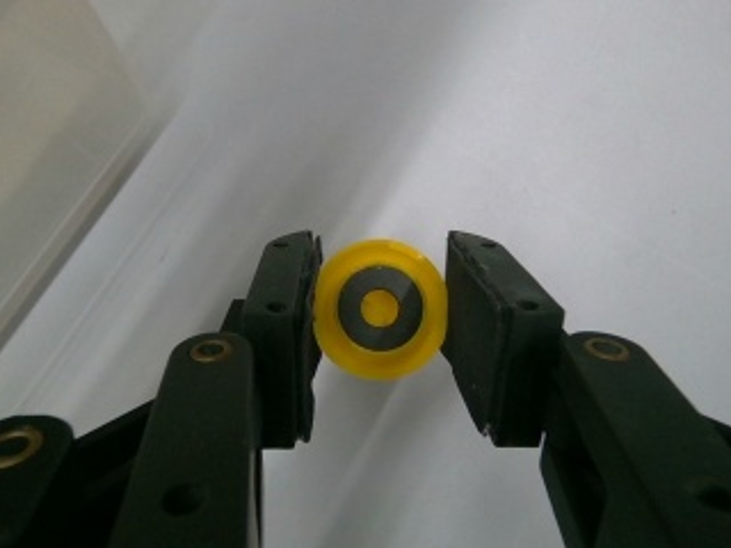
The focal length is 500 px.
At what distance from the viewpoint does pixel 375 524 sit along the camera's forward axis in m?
0.12

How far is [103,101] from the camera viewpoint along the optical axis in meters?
0.14

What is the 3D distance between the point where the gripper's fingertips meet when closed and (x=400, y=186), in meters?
0.04

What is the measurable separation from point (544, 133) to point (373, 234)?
6.0cm

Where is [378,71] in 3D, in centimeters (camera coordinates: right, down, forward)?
(0.4, -6.1, 15.0)

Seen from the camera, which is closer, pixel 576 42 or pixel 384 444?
pixel 384 444

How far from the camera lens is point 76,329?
130 mm

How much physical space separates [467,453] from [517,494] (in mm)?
16

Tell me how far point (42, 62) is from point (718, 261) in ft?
0.68

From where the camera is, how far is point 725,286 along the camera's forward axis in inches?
5.54

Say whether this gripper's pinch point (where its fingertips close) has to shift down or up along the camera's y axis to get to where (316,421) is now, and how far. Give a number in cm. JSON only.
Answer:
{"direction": "down", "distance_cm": 3.6}

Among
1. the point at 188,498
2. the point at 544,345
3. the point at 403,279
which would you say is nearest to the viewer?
the point at 188,498

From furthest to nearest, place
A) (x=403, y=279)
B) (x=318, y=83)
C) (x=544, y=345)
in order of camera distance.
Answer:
1. (x=318, y=83)
2. (x=403, y=279)
3. (x=544, y=345)

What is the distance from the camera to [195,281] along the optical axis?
134mm

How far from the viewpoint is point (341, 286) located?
95 millimetres

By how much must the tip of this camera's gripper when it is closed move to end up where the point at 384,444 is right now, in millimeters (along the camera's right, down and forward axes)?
(-1, 42, 16)

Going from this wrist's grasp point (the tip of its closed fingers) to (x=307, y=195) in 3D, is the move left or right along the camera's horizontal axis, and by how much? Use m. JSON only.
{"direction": "left", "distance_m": 0.022}

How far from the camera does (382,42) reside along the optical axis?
152 millimetres

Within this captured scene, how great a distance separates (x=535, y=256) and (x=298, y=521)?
94 mm

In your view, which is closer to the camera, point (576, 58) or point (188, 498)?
point (188, 498)

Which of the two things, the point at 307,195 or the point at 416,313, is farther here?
the point at 307,195

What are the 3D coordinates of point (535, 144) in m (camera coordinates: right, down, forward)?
(0.050, -0.038, 0.147)

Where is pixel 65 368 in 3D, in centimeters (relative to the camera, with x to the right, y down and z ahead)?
(-8.0, 2.5, 12.8)

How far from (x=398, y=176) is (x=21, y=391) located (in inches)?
4.60

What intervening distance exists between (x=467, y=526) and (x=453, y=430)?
2.3 cm

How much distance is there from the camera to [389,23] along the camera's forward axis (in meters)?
0.15

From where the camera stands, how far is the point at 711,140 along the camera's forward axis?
5.89 inches
